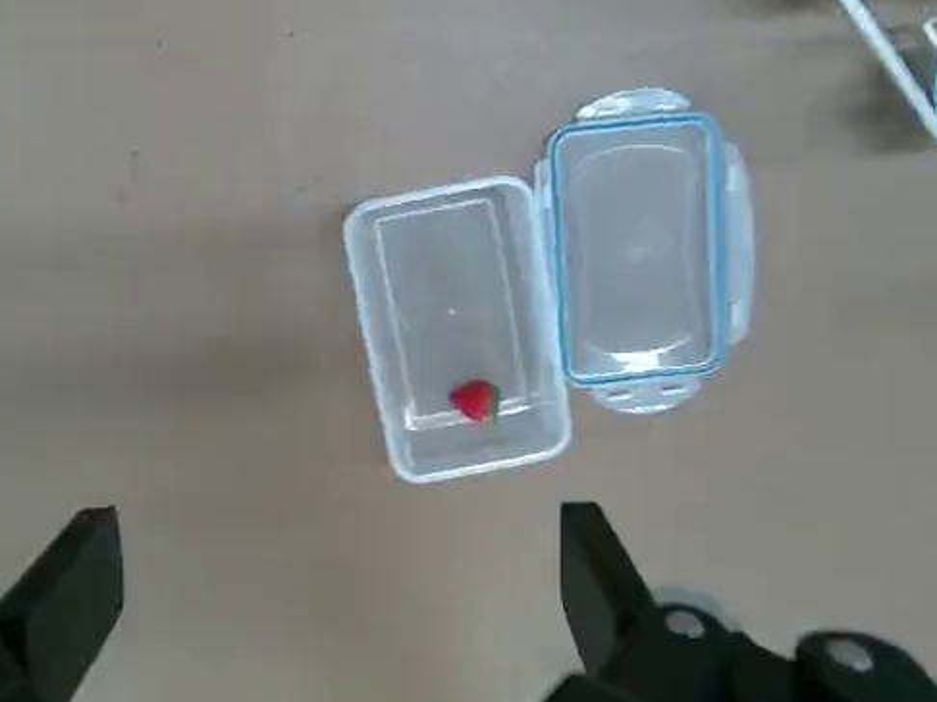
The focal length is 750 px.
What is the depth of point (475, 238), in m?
0.564
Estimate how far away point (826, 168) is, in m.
0.559
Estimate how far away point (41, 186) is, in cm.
55.5
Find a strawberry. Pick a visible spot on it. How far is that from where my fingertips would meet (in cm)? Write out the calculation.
Where the fingertips would meet: pixel (347, 509), depth ≈ 15.6 cm
Strawberry: pixel (479, 402), depth ≈ 56.9 cm
Forward = object depth - fingertip depth = 56.9 - 15.6 = 41.3 cm
Right of the fingertips ≈ 7.8 cm
Down from the fingertips ≈ 6.3 cm
Distance = √(forward² + right² + down²) = √(41.3² + 7.8² + 6.3²) = 42.5 cm
